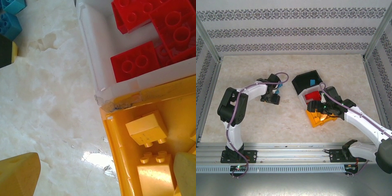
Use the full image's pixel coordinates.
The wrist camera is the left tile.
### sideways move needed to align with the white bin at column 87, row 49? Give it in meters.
0.021m left

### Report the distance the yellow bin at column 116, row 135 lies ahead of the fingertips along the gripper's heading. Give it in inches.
2.3in

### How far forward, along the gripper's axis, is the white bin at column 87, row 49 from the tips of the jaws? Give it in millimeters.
119mm

